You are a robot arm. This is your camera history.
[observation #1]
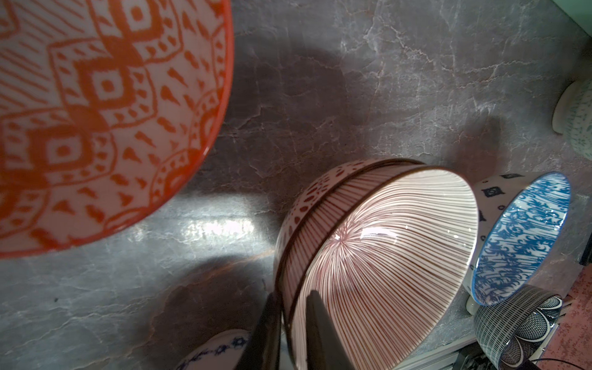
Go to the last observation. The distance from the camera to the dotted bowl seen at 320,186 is 97 millimeters.
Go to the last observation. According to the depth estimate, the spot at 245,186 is 135 millimeters from the camera.
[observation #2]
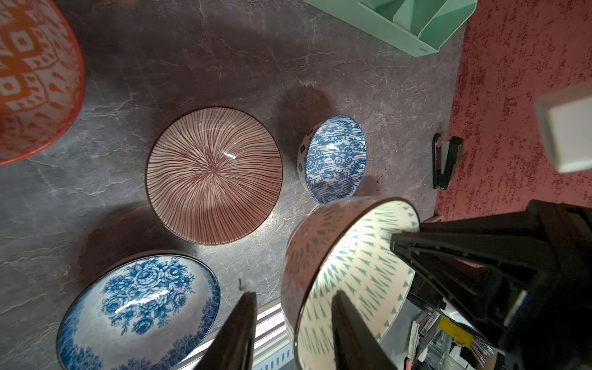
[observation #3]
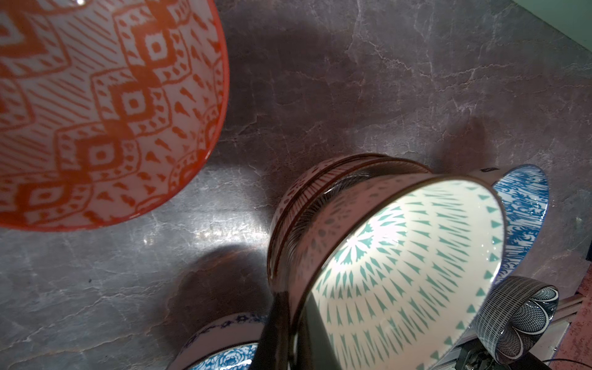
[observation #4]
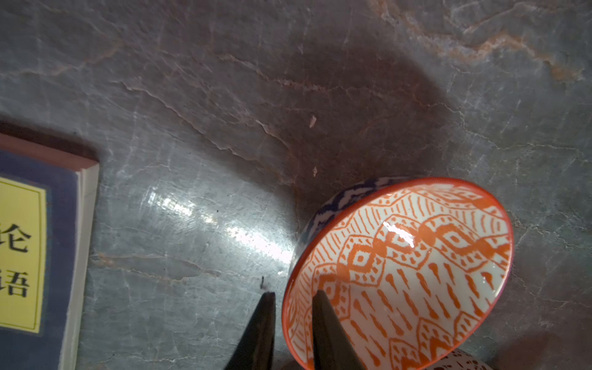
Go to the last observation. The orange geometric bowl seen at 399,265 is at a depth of 146 millimeters.
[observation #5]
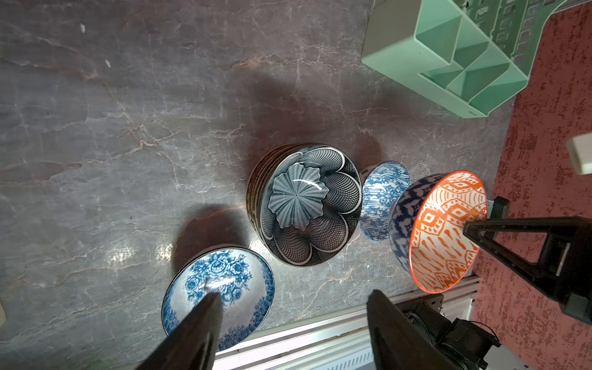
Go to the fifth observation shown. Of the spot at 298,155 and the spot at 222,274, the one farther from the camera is the spot at 222,274.
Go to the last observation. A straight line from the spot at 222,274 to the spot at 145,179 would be 141 millimeters long.
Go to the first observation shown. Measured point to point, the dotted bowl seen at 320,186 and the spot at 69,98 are 112 millimeters apart.
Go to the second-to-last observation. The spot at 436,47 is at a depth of 119 millimeters.
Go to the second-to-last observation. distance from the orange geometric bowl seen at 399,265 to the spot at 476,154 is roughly 92 millimeters
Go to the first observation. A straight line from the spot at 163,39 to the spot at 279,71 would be 58 millimeters long.
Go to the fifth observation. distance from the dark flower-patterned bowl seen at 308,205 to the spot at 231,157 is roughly 111 millimeters
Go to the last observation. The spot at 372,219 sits 361 millimeters from the camera.
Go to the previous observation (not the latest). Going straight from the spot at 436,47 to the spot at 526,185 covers 136 millimeters.
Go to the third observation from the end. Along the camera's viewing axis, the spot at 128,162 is 110 millimeters out.
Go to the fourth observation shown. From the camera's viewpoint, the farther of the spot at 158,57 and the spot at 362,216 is the spot at 362,216.
